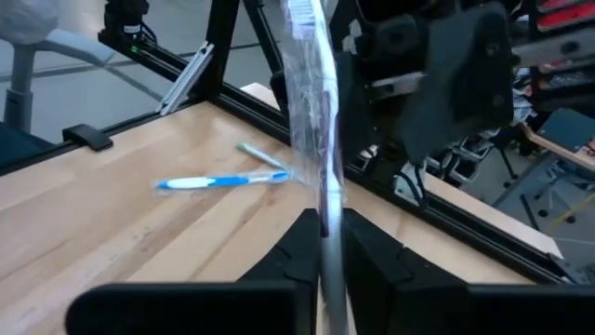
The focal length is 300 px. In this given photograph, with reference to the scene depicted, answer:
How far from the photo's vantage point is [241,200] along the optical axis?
1.357 ft

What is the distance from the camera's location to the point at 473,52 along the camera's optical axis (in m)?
0.132

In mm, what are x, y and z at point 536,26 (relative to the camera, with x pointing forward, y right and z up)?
(138, 110, 66)

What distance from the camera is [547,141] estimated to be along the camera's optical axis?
66.20 inches

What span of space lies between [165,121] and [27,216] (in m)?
0.251

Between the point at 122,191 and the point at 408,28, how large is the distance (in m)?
0.352

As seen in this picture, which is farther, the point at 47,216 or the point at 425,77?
the point at 47,216

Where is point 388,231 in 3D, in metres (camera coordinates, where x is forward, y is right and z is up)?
(0.467, 0.139, -0.098)

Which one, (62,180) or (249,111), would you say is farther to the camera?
(249,111)

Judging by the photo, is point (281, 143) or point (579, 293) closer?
point (579, 293)

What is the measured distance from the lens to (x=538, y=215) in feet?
8.721

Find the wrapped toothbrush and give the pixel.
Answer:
[323, 201]

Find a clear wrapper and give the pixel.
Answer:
[311, 111]

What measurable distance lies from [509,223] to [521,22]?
0.590 m

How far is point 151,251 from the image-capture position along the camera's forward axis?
0.309m

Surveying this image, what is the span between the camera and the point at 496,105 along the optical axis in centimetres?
13.8

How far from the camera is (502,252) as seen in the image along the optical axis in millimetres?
489

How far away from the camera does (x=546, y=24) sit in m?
0.137

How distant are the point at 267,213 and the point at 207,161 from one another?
13.0 cm
